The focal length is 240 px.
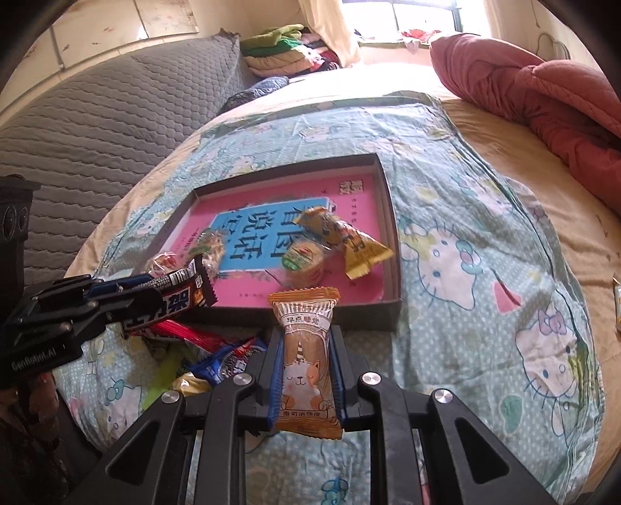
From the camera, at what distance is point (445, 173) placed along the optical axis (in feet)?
0.890

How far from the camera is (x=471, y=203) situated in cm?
22.7

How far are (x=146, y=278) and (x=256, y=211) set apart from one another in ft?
0.606

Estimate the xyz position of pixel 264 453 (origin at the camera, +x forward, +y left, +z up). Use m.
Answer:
(0.126, 0.029, -0.123)

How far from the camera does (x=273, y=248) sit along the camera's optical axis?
249mm

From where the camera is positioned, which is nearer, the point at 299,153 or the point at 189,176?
the point at 299,153

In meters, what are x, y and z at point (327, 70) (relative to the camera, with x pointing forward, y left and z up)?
(1.302, -0.147, 1.505)

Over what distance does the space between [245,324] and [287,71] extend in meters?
1.884

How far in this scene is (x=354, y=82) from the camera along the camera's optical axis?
0.772m

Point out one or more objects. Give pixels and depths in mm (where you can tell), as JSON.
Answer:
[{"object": "shallow box", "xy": [392, 241]}, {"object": "grey headboard", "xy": [97, 116]}, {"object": "black snack bar", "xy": [182, 299], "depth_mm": 146}, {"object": "Hello Kitty sheet", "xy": [484, 272], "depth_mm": 174}, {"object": "round cake", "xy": [303, 260], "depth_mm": 194}, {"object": "orange cat-print packet", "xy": [306, 361], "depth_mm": 101}]

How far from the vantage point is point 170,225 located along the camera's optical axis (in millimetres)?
315

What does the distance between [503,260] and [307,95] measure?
2.941 feet

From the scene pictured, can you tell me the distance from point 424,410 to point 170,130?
1.108 m

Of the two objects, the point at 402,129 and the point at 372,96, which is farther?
the point at 372,96

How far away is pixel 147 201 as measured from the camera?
469 millimetres

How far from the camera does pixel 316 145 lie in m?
0.403

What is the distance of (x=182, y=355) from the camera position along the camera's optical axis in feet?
0.631

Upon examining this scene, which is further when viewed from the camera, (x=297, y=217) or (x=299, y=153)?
(x=299, y=153)
